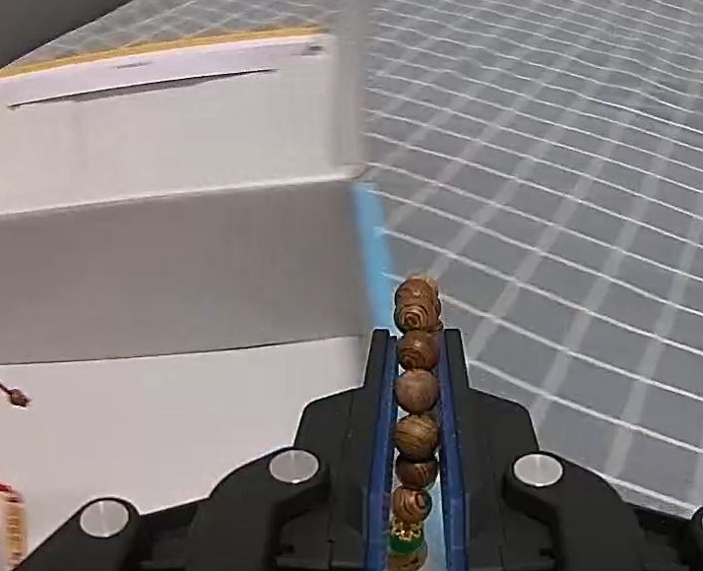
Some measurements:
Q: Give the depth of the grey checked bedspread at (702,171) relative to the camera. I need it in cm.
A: approx. 47.2 cm
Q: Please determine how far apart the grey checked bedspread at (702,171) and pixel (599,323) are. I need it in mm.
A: approx. 230 mm
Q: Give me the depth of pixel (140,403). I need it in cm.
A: approx. 33.2 cm
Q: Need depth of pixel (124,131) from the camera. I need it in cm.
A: approx. 47.0 cm
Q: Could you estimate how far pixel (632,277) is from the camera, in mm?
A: approx. 388 mm
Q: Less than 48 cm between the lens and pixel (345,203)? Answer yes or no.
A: yes
